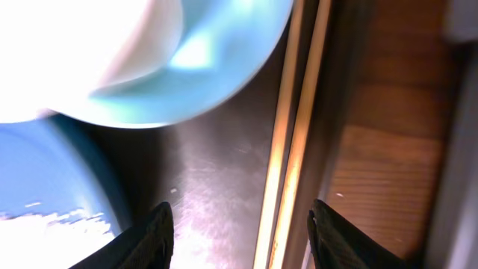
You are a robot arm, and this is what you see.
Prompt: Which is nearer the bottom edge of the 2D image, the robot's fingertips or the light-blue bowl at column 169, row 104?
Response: the robot's fingertips

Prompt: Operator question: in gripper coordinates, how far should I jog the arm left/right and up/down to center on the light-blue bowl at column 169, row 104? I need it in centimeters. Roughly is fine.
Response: left: 3, up: 4

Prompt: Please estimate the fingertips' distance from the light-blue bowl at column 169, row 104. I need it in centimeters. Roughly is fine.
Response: 5

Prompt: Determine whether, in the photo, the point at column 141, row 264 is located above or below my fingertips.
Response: below

